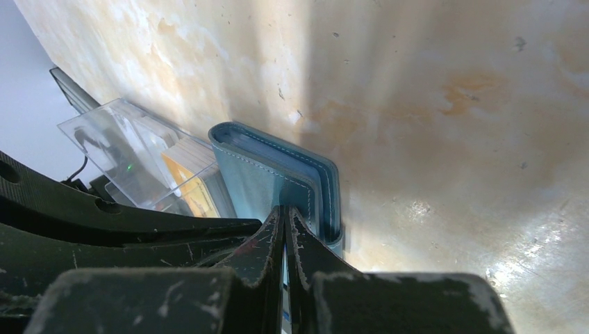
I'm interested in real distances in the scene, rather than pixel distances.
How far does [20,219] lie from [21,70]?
0.619m

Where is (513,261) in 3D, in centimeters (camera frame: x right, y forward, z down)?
(6.9, 9.4, 2.9)

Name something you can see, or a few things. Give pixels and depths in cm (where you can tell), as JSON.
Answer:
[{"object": "clear box", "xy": [121, 149]}, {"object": "folded teal holder", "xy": [267, 170], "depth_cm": 14.0}, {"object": "mottled table", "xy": [451, 104], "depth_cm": 8.0}]

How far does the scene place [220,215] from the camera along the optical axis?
203 mm

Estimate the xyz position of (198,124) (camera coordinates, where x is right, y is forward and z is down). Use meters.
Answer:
(-0.066, 0.208, -0.031)

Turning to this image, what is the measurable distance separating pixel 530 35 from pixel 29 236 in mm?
122

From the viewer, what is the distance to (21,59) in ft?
1.655

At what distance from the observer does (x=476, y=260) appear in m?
0.104

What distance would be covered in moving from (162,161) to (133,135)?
0.055m

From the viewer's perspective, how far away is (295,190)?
0.135m

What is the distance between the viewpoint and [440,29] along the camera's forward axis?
0.236ft

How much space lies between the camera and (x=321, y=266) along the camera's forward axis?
76 mm

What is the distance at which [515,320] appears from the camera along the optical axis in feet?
0.350

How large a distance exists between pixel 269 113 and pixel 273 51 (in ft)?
0.105

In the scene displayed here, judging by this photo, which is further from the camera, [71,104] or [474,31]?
[71,104]

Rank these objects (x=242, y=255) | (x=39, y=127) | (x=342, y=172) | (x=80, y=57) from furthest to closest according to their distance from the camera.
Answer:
1. (x=39, y=127)
2. (x=80, y=57)
3. (x=342, y=172)
4. (x=242, y=255)

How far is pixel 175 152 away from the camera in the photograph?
0.213 m

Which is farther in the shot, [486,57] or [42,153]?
[42,153]
